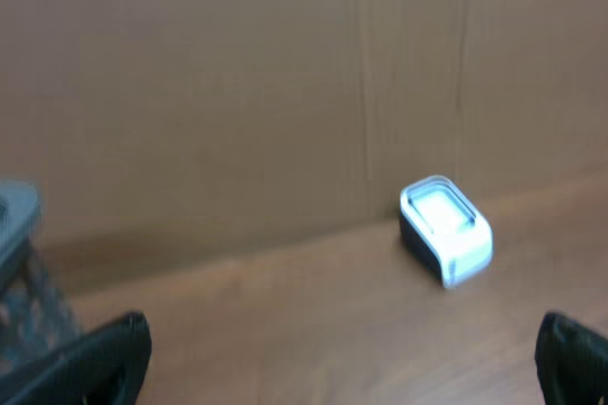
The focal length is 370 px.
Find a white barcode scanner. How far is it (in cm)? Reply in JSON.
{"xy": [445, 230], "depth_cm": 49.0}
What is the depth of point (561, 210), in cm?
59.4
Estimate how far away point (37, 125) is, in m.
0.429
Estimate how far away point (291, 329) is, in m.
0.478
